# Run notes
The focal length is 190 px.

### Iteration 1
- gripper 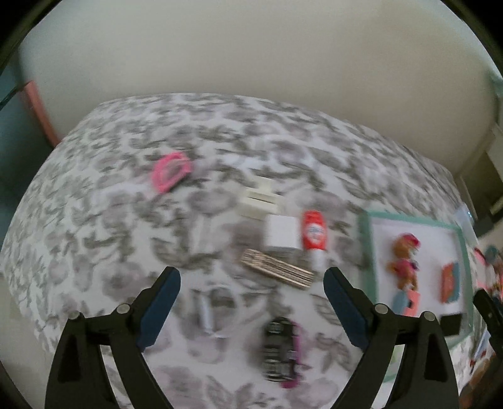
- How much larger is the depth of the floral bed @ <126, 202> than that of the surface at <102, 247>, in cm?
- Behind the surface at <102, 247>, at a greater camera distance, sits the floral bed @ <126, 202>, by 3.9 centimetres.
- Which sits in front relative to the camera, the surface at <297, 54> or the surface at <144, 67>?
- Of the surface at <297, 54> and the surface at <144, 67>, the shallower in depth is the surface at <297, 54>.

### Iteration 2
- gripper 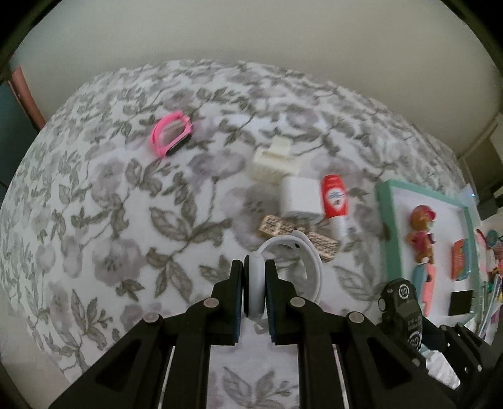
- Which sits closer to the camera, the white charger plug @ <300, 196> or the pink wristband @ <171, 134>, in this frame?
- For the white charger plug @ <300, 196> versus the pink wristband @ <171, 134>, closer to the camera is the white charger plug.
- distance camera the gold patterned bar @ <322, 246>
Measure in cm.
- The range from the camera to the gold patterned bar @ <322, 246> is 18.1 centimetres.
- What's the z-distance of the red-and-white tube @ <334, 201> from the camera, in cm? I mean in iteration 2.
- The distance from the camera to the red-and-white tube @ <334, 201> is 19.7 centimetres.
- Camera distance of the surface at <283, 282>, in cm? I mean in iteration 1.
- The distance from the camera to the surface at <283, 282> comes out to 21.3 centimetres.
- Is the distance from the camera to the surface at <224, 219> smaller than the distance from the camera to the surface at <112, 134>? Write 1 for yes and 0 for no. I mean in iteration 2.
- 1
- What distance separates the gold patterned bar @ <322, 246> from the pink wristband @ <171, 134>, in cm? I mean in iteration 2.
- The gold patterned bar @ <322, 246> and the pink wristband @ <171, 134> sit about 23.5 centimetres from each other.
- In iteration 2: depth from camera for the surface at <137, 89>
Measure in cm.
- The surface at <137, 89> has a depth from the camera of 29.9 centimetres.
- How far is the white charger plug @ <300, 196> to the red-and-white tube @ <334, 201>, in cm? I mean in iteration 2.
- Measured in 3D, the distance from the white charger plug @ <300, 196> to the red-and-white tube @ <334, 201> is 4.5 centimetres.
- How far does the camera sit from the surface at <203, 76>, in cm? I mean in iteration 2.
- The distance between the lens and the surface at <203, 76> is 31.4 centimetres.
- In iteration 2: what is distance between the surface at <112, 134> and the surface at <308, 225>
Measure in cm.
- distance from the surface at <112, 134> to the surface at <308, 225> is roughly 33.6 centimetres
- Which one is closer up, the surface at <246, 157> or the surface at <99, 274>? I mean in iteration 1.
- Looking at the surface at <246, 157> and the surface at <99, 274>, the camera sits closer to the surface at <99, 274>.
